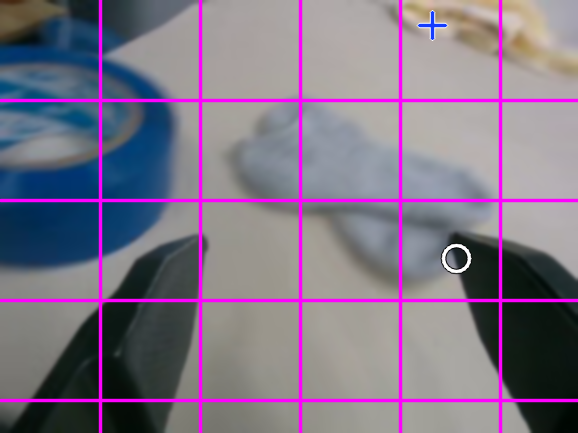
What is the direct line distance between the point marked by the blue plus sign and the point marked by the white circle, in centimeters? about 65.8 cm
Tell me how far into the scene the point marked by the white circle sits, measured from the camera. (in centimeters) about 9.9 cm
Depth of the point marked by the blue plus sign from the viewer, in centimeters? about 61.8 cm
